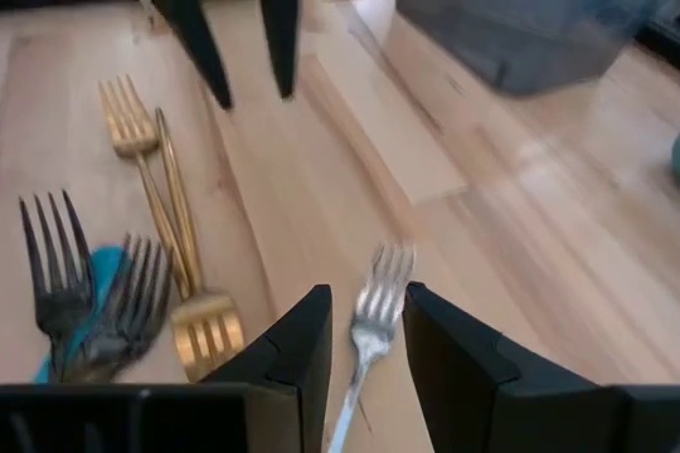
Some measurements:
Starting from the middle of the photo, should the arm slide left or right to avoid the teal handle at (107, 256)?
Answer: Right.
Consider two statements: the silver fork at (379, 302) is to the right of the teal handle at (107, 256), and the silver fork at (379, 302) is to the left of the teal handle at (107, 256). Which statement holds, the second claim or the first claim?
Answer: The first claim.
